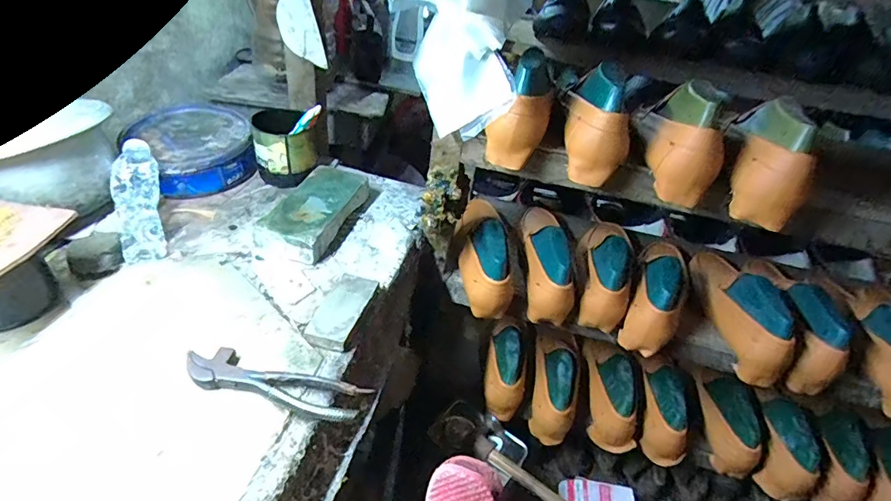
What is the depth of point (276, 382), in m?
0.450
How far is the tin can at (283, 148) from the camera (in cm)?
74.7
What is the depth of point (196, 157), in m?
0.721
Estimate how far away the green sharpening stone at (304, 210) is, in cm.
67.6
